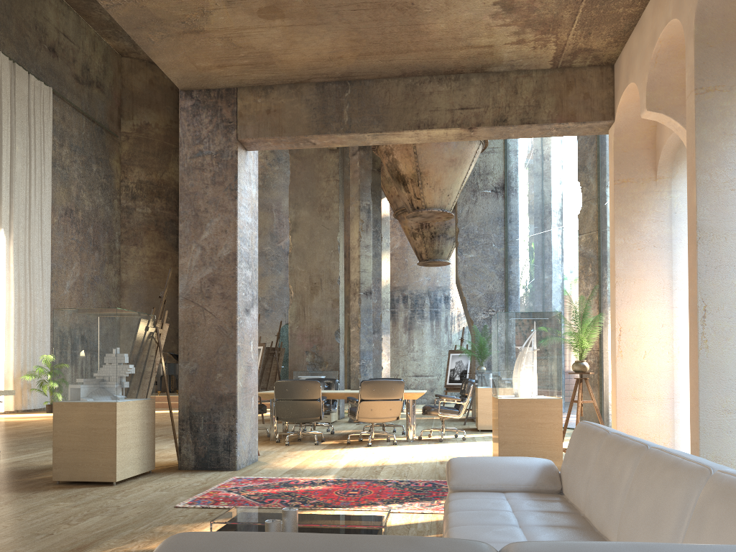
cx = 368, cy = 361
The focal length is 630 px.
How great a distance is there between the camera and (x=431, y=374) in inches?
769

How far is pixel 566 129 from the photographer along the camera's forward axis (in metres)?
6.11

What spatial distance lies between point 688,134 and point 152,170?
20.4 metres

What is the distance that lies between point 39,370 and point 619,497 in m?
15.9

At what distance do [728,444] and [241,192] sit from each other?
16.1ft

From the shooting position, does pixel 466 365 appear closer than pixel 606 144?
Yes

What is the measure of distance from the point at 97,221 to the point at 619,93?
1756 centimetres

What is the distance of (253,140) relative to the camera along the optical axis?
20.9 ft

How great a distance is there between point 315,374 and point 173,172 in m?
19.4

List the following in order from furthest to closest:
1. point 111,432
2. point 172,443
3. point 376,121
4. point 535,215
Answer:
point 535,215
point 172,443
point 376,121
point 111,432

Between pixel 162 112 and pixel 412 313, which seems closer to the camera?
pixel 412 313

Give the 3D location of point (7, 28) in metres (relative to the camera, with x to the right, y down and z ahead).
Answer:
(-8.89, -8.21, 15.57)

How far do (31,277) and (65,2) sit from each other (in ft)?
27.2

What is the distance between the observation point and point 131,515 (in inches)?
170

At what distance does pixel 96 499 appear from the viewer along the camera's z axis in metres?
4.88

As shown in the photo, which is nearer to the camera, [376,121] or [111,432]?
[111,432]

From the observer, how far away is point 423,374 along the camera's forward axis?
19.5 m

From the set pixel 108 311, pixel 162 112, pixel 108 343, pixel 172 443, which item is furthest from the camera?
pixel 108 343

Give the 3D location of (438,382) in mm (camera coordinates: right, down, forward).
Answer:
(2193, 638, 19570)

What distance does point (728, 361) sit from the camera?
157 inches

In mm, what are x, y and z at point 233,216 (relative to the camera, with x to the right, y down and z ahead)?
(-1353, -1453, 6341)

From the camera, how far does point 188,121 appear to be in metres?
6.42

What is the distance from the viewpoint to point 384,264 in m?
17.0
